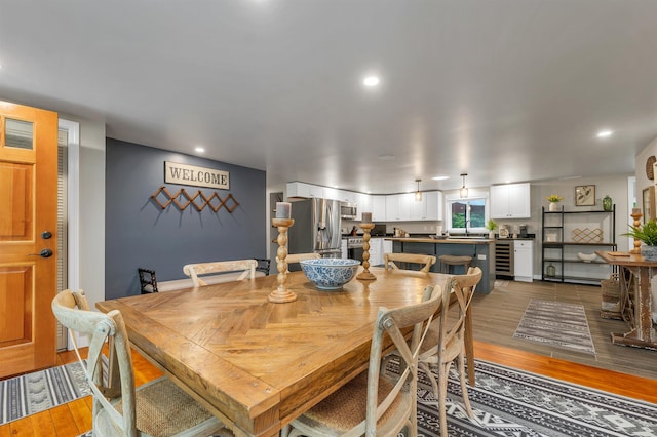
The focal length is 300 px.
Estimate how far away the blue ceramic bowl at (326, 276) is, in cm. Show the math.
Opposite edges: (299, 262), (360, 265)
Actual span ≈ 31.9 cm
Span in pixels = sqrt((360 - 299)^2 + (265 - 262)^2) = 61 px
Distance from the camera = focal length * actual span / span in pixels = 300 * 31.9 / 61 = 156.9 cm
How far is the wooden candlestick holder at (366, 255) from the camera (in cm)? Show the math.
Opposite edges: (366, 222), (366, 281)
Actual span ≈ 39.4 cm
Span in pixels = 281 - 222 = 59 px
Distance from the camera = focal length * actual span / span in pixels = 300 * 39.4 / 59 = 200.3 cm
